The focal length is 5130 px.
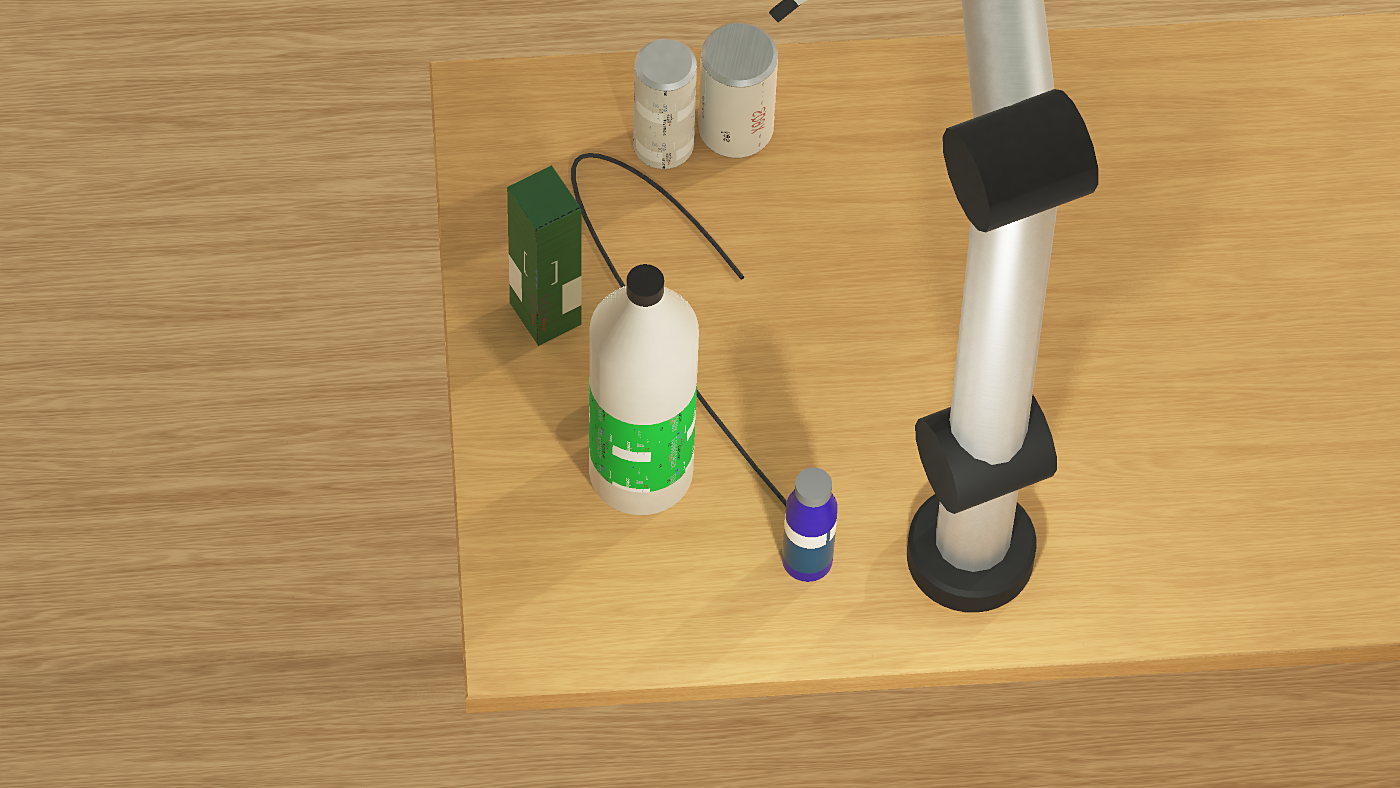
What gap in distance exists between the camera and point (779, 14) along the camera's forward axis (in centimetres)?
422.3

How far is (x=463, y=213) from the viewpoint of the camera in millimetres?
4448

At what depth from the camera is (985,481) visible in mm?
4090

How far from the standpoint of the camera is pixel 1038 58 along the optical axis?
3.816 m

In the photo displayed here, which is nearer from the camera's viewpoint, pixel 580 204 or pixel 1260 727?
pixel 580 204

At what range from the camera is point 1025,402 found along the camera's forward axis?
158.54 inches

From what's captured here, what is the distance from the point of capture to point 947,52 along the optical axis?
14.898 feet

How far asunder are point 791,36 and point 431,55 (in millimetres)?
370

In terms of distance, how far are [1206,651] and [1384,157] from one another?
0.518m

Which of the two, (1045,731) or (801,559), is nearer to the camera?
(801,559)

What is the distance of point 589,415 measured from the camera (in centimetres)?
423.5

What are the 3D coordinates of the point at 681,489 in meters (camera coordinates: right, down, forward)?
(-0.015, 0.080, 4.300)

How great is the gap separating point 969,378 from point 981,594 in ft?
1.006

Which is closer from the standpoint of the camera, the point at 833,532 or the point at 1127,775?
the point at 833,532

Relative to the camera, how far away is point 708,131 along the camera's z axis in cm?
446.0

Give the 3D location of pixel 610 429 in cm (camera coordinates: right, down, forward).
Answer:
(-7.3, 2.9, 419.5)

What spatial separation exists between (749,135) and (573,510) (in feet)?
1.253
